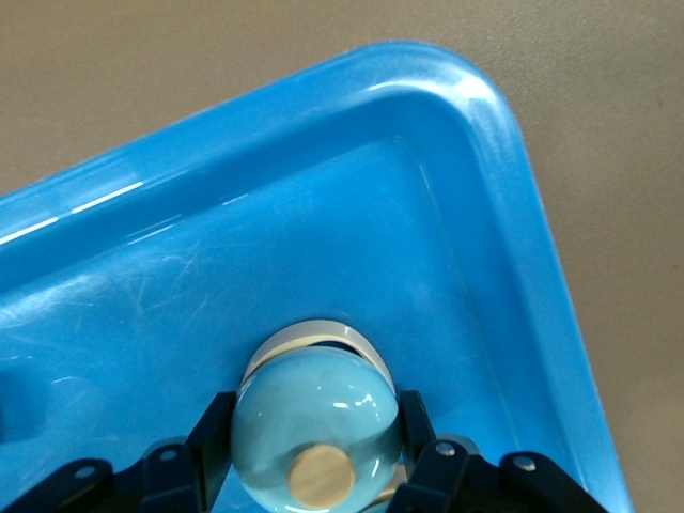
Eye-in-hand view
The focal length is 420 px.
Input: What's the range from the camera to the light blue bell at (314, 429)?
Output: 12.5cm
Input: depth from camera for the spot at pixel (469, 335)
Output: 15.8cm
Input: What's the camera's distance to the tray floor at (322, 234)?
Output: 15.1cm
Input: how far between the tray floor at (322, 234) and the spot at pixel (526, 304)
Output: 7.2cm
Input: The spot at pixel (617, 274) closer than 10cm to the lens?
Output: no
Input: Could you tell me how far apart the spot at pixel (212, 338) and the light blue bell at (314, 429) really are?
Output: 5.7cm
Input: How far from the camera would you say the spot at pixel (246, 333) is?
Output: 15.7cm
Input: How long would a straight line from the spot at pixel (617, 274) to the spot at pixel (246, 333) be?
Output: 14.5cm
